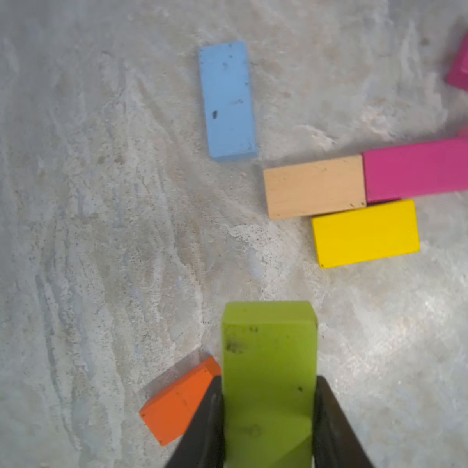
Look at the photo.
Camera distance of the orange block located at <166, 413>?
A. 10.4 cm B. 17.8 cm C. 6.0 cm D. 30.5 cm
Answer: B
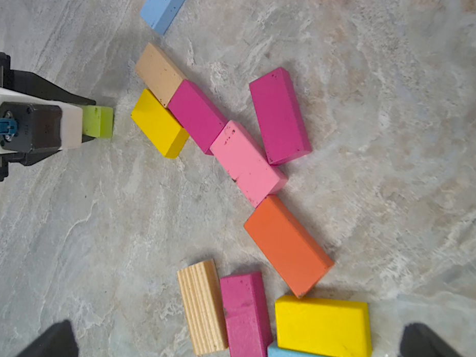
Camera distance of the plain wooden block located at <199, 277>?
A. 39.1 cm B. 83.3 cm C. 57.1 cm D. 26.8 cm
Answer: D
